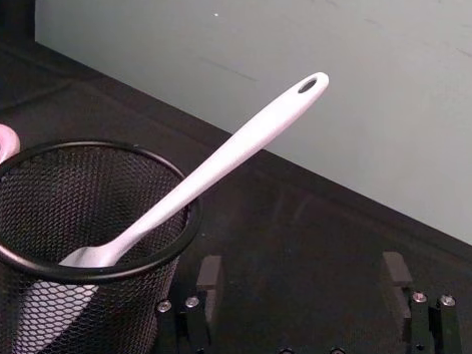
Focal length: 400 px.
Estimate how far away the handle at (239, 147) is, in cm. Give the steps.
Real span ≈ 13.3 cm
Opposite edges: (117, 248), (326, 76)
Apparent span = sqrt((326 - 117)^2 + (248 - 76)^2) = 271 px
Distance = focal length * real span / apparent span = 400 * 13.3 / 271 = 19.6 cm
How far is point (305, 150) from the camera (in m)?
0.777
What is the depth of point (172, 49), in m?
0.782
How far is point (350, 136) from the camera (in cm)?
73.7
